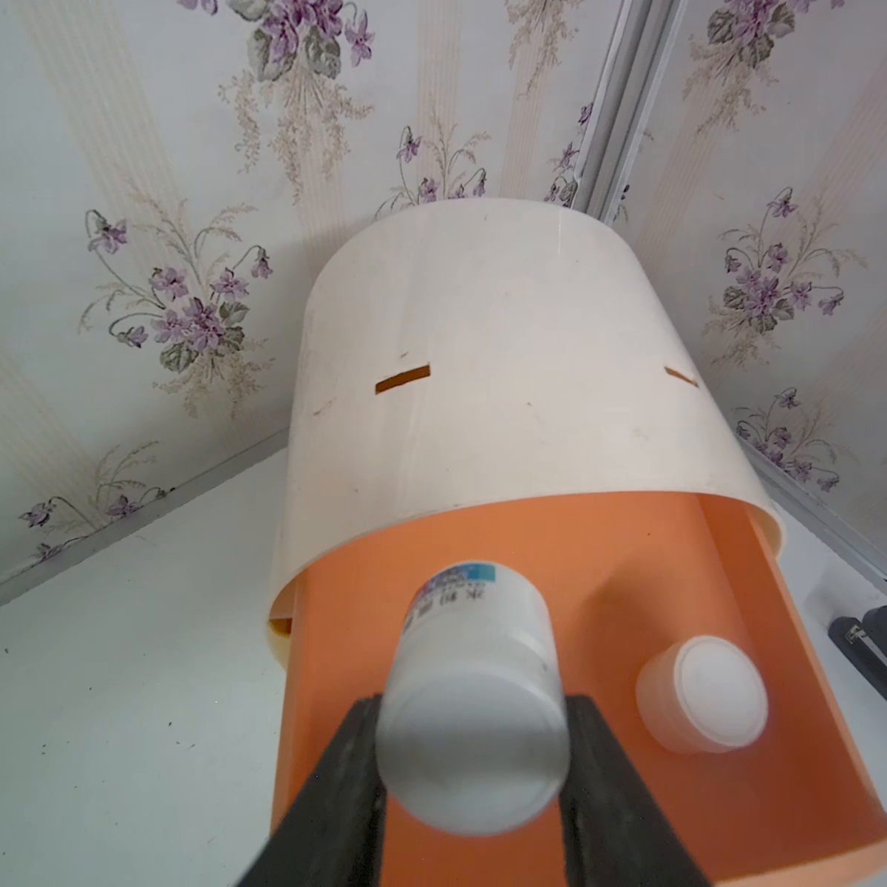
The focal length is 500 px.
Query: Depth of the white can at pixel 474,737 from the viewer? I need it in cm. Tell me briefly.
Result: Roughly 7.9 cm.
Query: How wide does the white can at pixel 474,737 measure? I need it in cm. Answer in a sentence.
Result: It measures about 2.9 cm.
